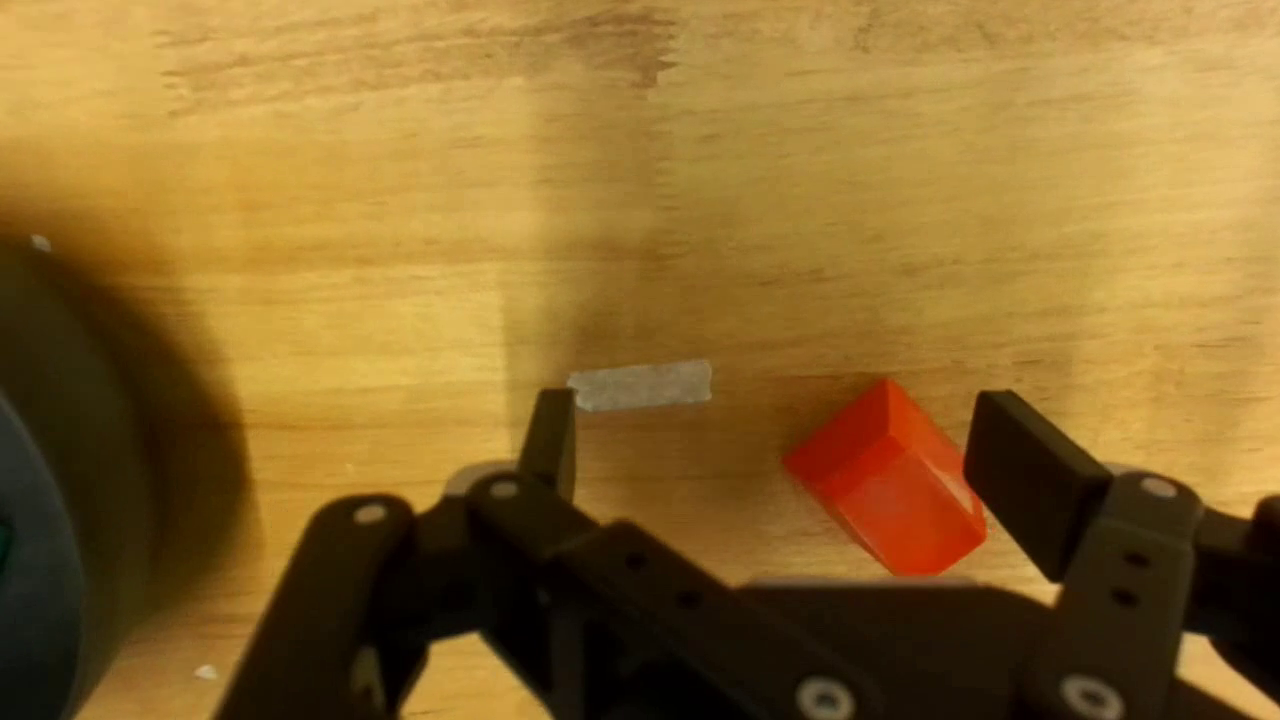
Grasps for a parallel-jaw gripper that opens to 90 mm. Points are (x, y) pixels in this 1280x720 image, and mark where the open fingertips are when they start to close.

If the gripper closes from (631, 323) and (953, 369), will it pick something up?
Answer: No

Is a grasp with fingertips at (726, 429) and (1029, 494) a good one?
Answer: Yes

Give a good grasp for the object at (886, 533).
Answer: [[787, 517], [983, 420]]

